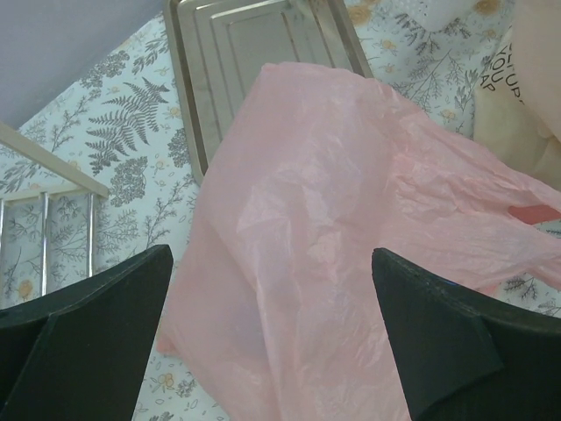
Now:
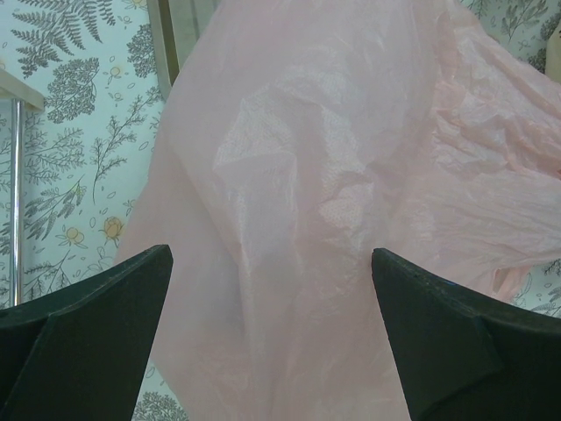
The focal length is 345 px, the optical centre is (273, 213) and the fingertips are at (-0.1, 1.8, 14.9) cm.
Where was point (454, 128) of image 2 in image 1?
[411, 187]
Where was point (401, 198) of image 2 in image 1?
[372, 241]
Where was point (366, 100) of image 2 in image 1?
[333, 181]
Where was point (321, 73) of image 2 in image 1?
[300, 165]
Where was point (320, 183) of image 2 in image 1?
[306, 235]
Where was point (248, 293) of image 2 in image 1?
[262, 313]
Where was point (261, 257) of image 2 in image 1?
[271, 285]
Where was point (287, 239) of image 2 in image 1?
[287, 273]
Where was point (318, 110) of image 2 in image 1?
[300, 189]
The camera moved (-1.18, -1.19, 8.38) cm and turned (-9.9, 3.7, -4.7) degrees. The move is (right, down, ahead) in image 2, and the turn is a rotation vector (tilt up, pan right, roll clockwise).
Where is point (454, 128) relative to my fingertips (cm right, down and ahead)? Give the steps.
Same point in image 1: (411, 187)
Lens distortion: small
Without the rotation = (411, 187) rotated by (9.9, -3.7, 4.7) degrees = (393, 138)
Disparity in x = 393 - 454 = -61 px
Pixels from centre = 393 - 273 = 120 px
Depth = (focal length * move right - pixels from centre * move ahead) / disparity = (345 * (-1.18) - 120 * 8.38) / (-61) = (-407.1 - 1005.6) / (-61) = -1412.7 / (-61) = 23.2 cm
Right of the camera ≈ 12.3 cm
Down from the camera ≈ -5.8 cm
Offset = (right, down, depth) - fingertips = (12.3, -5.8, 23.2) - (-0.1, 1.8, 14.9) = (12.4, -7.6, 8.3) cm
Would closing now pinch that exact spot? no
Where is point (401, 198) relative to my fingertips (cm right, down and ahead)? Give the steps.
Same point in image 1: (372, 241)
Lens distortion: small
Without the rotation = (372, 241) rotated by (9.9, -3.7, 4.7) degrees = (348, 188)
Disparity in x = 348 - 401 = -53 px
Pixels from centre = 348 - 273 = 75 px
Depth = (focal length * move right - pixels from centre * move ahead) / disparity = (345 * (-1.18) - 75 * 8.38) / (-53) = (-407.1 - 628.5) / (-53) = -1035.6 / (-53) = 19.5 cm
Right of the camera = (x - centre x) * depth / focal length = (401 - 273) * 19.5 / 345 = 7.2 cm
Down from the camera = (y - centre y) * depth / focal length = (198 - 213) * 19.5 / 345 = -0.8 cm
Offset = (right, down, depth) - fingertips = (7.2, -0.8, 19.5) - (-0.1, 1.8, 14.9) = (7.3, -2.6, 4.6) cm
Would closing now pinch that exact spot? no
